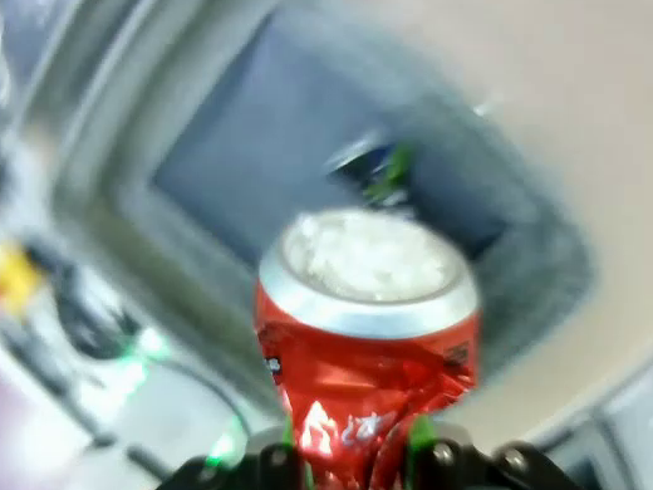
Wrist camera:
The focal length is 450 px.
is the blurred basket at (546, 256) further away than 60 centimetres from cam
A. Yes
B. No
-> B. No
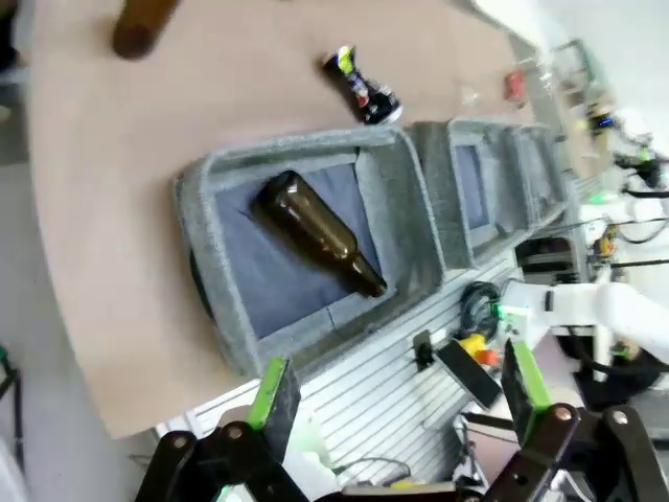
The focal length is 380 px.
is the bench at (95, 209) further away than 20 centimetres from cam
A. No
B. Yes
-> B. Yes
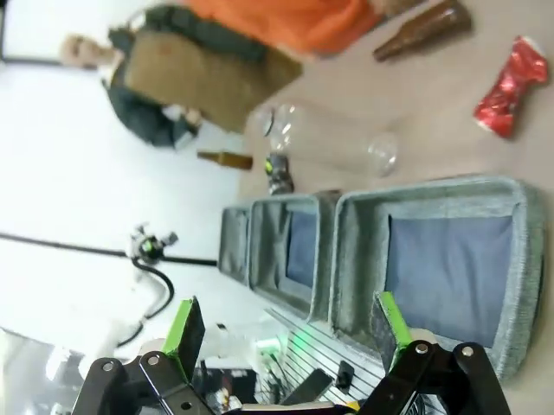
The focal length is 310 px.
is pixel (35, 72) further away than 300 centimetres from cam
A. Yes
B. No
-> B. No
